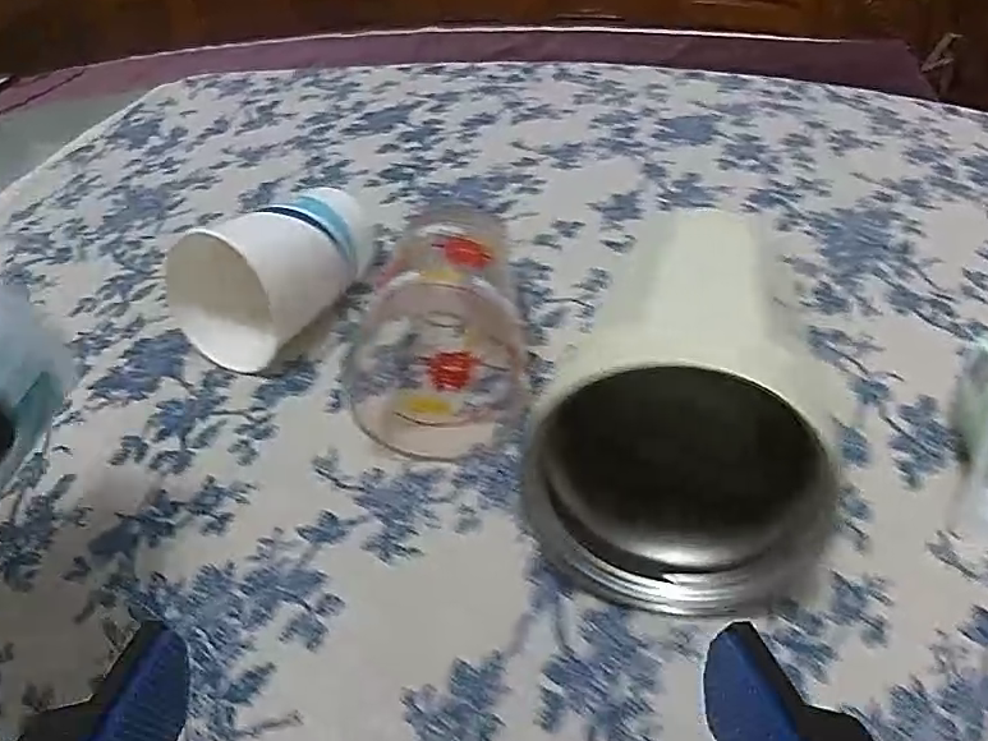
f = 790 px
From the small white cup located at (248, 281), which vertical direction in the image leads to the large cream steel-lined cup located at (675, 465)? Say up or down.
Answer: down
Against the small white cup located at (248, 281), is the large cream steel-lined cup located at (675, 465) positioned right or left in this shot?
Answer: right
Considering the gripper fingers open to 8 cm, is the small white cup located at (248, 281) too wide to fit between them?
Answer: no
